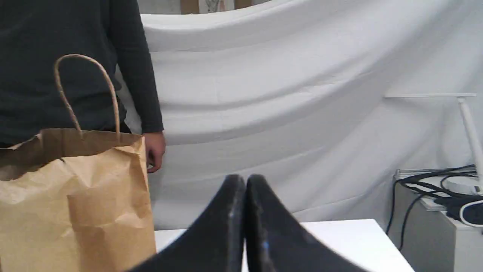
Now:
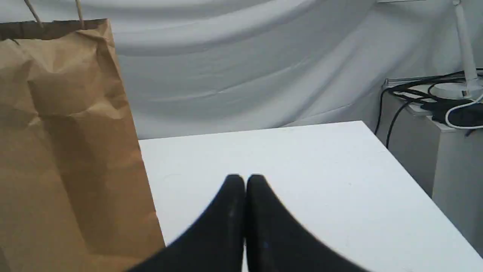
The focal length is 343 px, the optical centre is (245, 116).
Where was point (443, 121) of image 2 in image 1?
[458, 218]
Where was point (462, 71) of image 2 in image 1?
[473, 165]
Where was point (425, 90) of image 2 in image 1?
[438, 184]
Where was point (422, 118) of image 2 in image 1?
[436, 213]
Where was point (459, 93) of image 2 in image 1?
[472, 188]
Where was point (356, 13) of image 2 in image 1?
[365, 106]
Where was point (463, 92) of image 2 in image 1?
[476, 187]
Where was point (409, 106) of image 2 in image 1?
[423, 200]
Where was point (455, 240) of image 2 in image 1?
out of view
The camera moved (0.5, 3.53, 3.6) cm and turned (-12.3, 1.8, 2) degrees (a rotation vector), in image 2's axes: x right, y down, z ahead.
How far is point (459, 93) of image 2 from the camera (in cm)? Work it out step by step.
In image 1: (472, 188)
Lens distortion: small
With the camera's turn undone = (472, 188) rotated by (12.3, -1.8, -2) degrees = (454, 105)
Shift in y = 105 - 93 = 12 px
Pixels from centre = 105 - 116 = -11 px
Depth = (focal length × move down - pixels from centre × move ahead) / shift = (343 × 3.53 - (-11) × 3.6) / 12 = (1210.79 - (-39.6)) / 12 = 1250.39 / 12 = 104.2 cm
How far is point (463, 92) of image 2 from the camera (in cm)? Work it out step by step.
In image 1: (476, 187)
Lens distortion: small
With the camera's turn undone = (476, 187) rotated by (12.3, -1.8, -2) degrees = (458, 104)
Shift in y = 104 - 92 = 12 px
Pixels from centre = 104 - 116 = -12 px
Depth = (focal length × move down - pixels from centre × move ahead) / shift = (343 × 3.53 - (-12) × 3.6) / 12 = (1210.79 - (-43.2)) / 12 = 1253.99 / 12 = 104.5 cm
